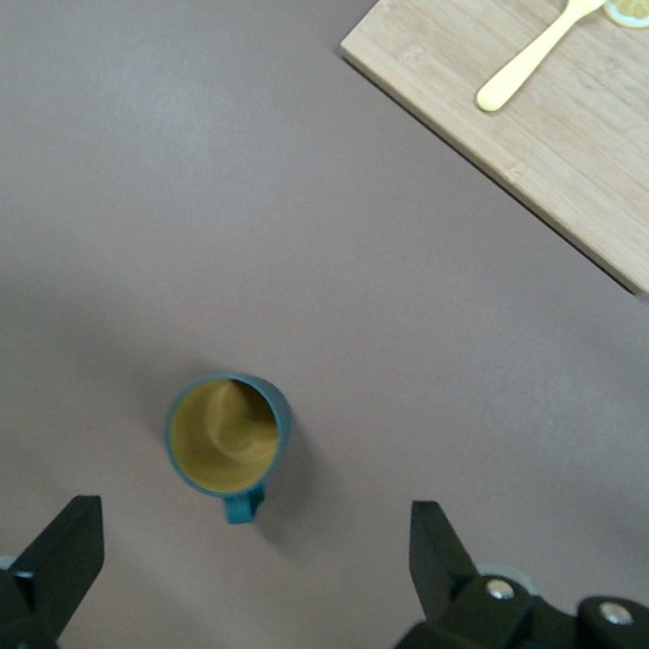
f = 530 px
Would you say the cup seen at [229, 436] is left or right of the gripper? Left.
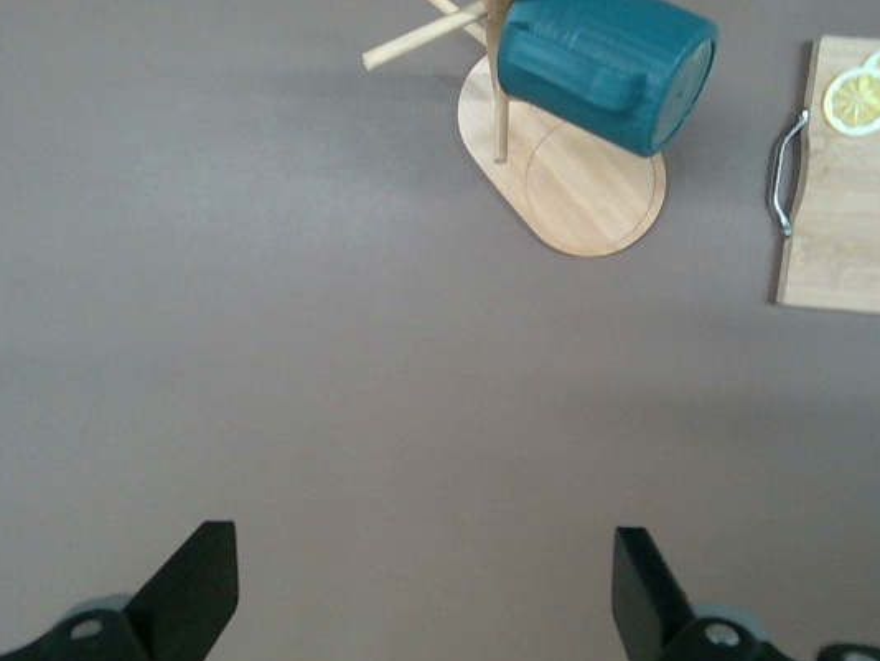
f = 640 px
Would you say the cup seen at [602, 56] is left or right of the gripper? Right.
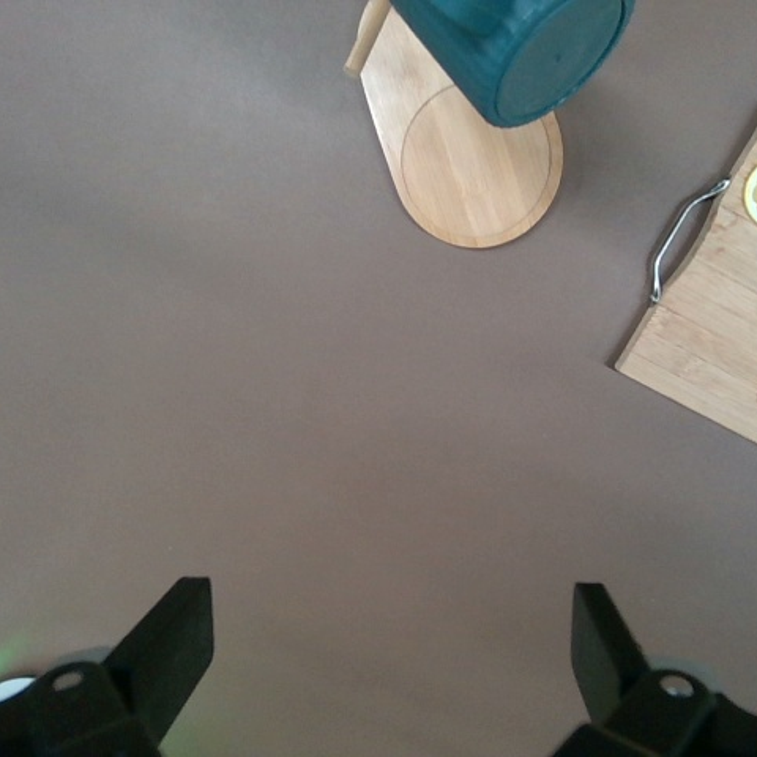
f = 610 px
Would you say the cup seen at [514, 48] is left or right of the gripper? Right.
